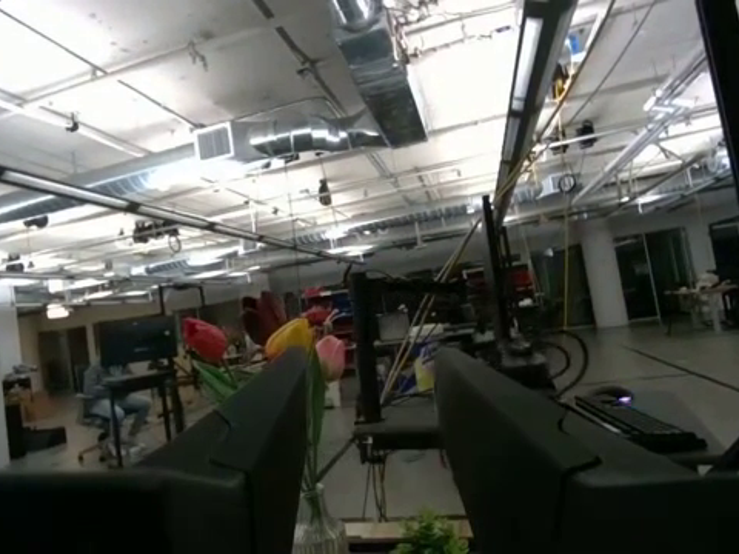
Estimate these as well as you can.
Question: Camera-wise, the point at column 701, row 314 or the point at column 291, row 116, which is closer?
Answer: the point at column 291, row 116

Question: Camera-wise, the point at column 65, row 156 or the point at column 476, row 507, which is closer?
Answer: the point at column 476, row 507

Question: Camera-wise, the point at column 153, row 90 or the point at column 31, row 279, which is closer?
Answer: the point at column 153, row 90

Question: I'd like the distance from the camera to the point at column 50, row 303.
Answer: 15.5 feet

